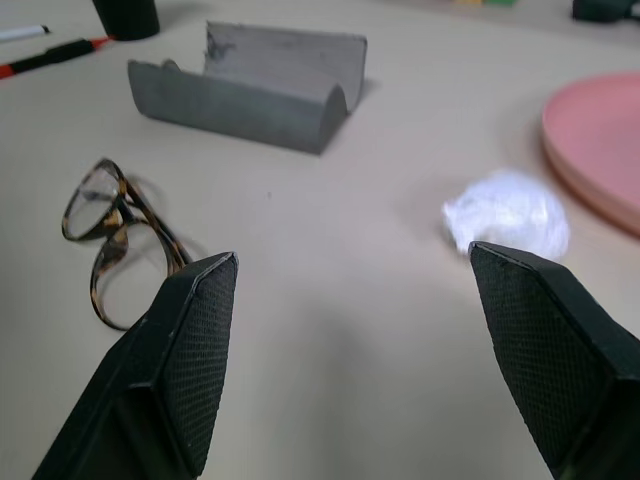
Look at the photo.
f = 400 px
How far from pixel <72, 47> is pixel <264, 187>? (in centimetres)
Around 32.7cm.
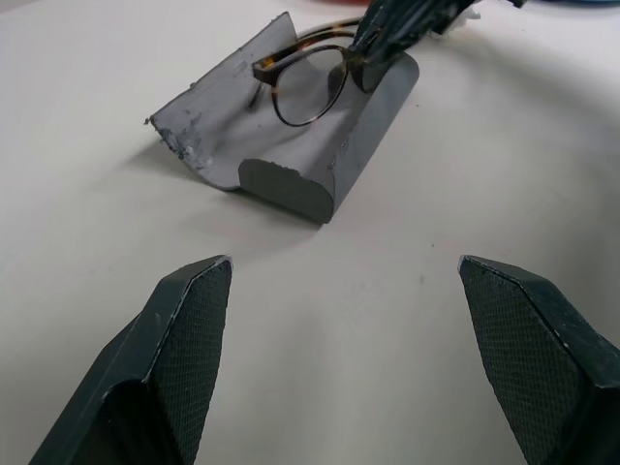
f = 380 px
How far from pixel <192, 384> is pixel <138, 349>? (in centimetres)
Around 1.5cm.
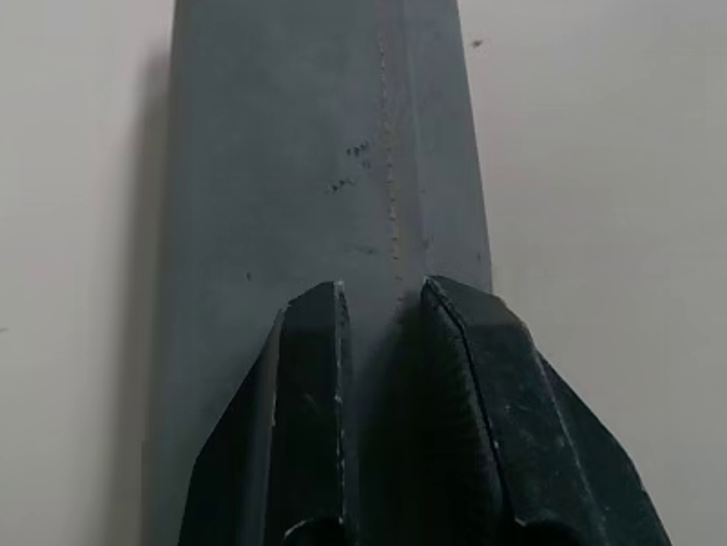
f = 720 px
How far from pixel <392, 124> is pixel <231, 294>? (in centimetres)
Around 3.6cm.
